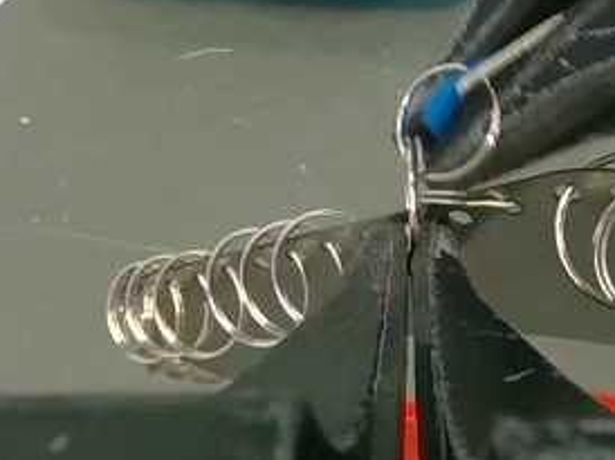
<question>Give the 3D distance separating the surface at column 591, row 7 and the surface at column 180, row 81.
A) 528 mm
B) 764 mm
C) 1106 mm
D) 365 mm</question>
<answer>A) 528 mm</answer>
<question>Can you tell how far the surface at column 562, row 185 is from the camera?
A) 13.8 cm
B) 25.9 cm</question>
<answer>A) 13.8 cm</answer>
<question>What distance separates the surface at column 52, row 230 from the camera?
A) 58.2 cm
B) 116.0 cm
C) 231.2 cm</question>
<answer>A) 58.2 cm</answer>
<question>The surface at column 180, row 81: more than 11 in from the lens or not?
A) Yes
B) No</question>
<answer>A) Yes</answer>
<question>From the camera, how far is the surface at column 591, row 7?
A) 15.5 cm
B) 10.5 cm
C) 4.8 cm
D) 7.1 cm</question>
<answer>B) 10.5 cm</answer>
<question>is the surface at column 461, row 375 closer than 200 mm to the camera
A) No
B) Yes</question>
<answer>B) Yes</answer>
